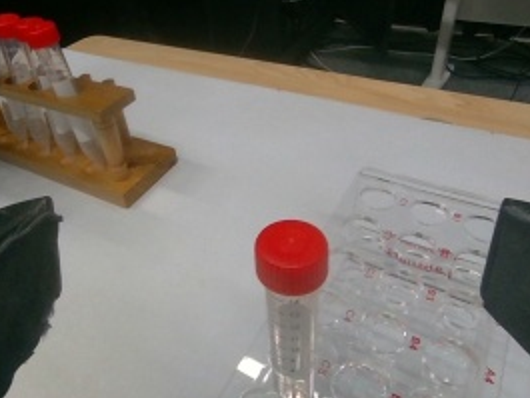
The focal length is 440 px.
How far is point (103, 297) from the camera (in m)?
0.274
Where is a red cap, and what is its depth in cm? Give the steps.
Position in the image: (293, 245)
Endpoints: (291, 221), (291, 295)
Size in pixels = 295 - 221 = 74 px
Physical size ≈ 2.1 cm
Depth = focal length * physical size / size in pixels = 440 * 2.1 / 74 = 12.5 cm
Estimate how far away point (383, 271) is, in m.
0.184
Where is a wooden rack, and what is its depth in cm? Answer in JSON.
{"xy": [119, 181], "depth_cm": 33.9}
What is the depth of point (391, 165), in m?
0.343
